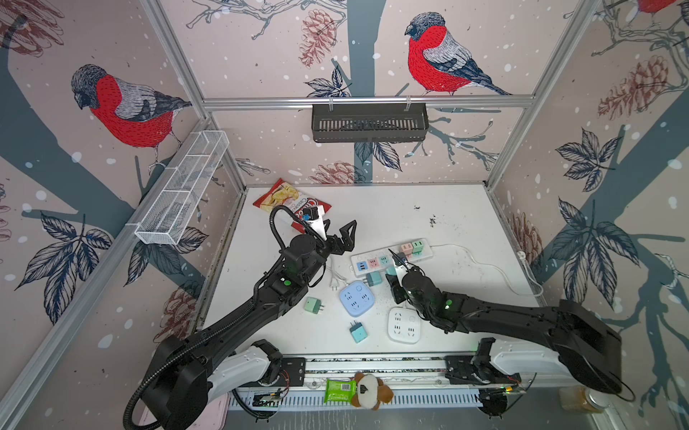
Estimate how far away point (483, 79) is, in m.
0.91
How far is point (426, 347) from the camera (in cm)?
79.7
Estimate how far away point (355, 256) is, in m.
0.96
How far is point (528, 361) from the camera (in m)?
0.55
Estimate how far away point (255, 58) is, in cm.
85.4
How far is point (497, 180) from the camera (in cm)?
121.5
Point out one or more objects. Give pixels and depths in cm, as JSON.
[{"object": "glass jar with lid", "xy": [572, 398], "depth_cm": 65.0}, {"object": "blue square socket cube", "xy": [357, 298], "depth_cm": 86.3}, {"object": "white wire mesh shelf", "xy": [165, 224], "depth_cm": 70.6}, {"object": "aluminium base rail", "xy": [416, 381], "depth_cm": 73.6}, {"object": "white cable of blue cube", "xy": [332, 271], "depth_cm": 94.8}, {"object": "pink tray", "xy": [215, 415], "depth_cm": 66.6}]
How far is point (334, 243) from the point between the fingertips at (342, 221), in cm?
10.9
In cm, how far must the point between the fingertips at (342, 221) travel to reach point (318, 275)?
17.7
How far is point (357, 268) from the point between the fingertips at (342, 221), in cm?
24.8
